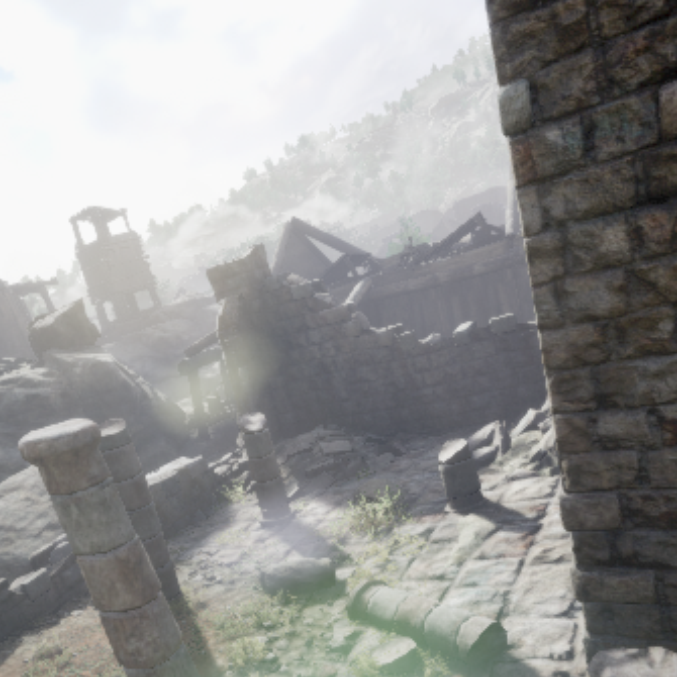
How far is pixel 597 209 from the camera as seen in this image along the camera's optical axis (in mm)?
5173

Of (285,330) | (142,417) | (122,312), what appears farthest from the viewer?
(122,312)

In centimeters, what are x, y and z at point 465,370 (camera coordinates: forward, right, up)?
(1628, 293, -91)

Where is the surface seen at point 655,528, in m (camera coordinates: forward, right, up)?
(5.51, 2.53, -1.58)

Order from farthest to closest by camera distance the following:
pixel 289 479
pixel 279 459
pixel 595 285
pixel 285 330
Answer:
pixel 285 330
pixel 279 459
pixel 289 479
pixel 595 285

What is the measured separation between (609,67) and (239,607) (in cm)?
799

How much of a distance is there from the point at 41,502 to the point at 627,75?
1390 cm

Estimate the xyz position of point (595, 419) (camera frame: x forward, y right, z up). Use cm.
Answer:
(551, 200, -70)

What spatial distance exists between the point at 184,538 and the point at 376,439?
5402 millimetres

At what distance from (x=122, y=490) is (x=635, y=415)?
6.95m

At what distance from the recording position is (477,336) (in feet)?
52.4

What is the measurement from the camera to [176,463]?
1453 centimetres

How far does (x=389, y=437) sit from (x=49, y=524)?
28.8 ft

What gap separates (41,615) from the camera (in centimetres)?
1014

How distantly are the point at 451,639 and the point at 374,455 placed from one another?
833 centimetres

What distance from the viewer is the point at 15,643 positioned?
9.03 metres

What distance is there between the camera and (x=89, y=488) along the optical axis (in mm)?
4369

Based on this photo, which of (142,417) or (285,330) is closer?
(285,330)

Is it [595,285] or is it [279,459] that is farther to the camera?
[279,459]

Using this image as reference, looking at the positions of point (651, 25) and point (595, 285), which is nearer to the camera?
point (651, 25)

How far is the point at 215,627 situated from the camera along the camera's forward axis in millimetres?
8639

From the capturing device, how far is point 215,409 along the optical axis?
2398 centimetres

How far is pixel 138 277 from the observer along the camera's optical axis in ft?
157
